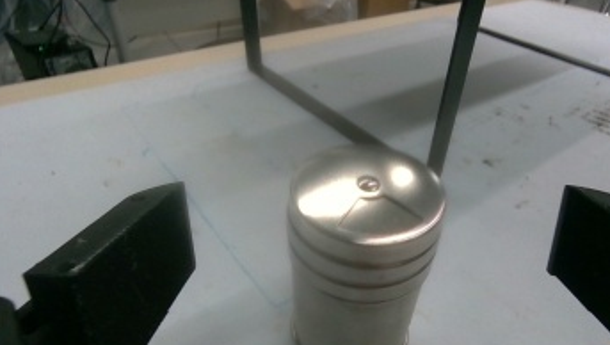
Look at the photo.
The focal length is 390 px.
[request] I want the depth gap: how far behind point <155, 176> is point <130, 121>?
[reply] 4.9cm
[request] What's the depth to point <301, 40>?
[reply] 42.3cm
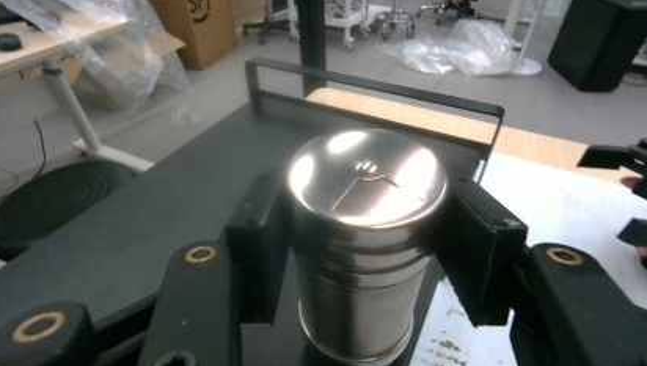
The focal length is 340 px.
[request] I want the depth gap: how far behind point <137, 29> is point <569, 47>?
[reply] 90.1cm
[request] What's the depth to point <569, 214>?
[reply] 39.5cm
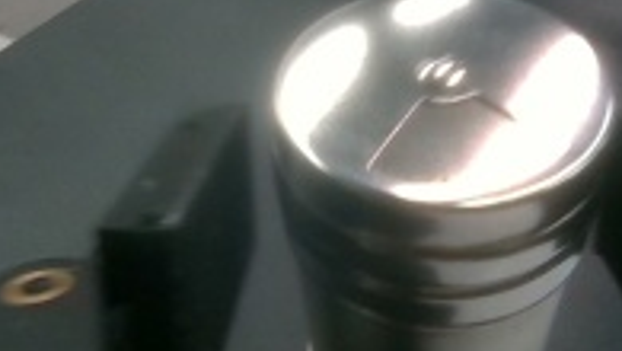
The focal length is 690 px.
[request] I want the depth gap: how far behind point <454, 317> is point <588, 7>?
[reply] 15.2cm
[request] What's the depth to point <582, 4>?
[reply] 22.4cm
